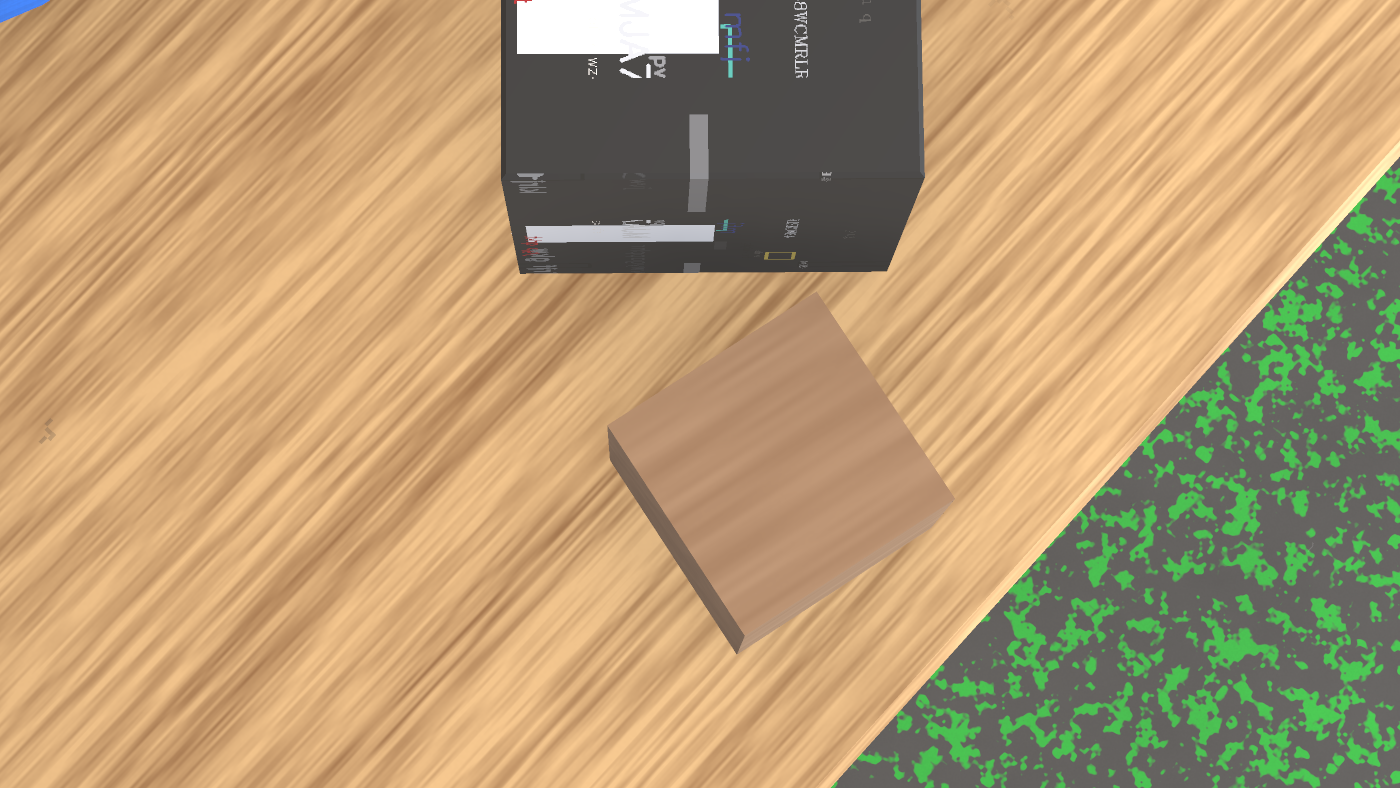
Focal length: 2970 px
Q1. What's the distance to the spot at x=1389, y=156 from the camera position? Answer in a sentence.
A1. The spot at x=1389, y=156 is at a depth of 53.8 centimeters.

Q2. What's the camera's distance to the spot at x=957, y=249? Answer in a sentence.
A2. In camera coordinates, the spot at x=957, y=249 has a depth of 53.3 centimeters.

Q3. What's the length of the vector from the block seen at x=777, y=472 to the spot at x=957, y=249? Answer in a sentence.
A3. The Euclidean distance from the block seen at x=777, y=472 to the spot at x=957, y=249 measures 7.1 centimeters.

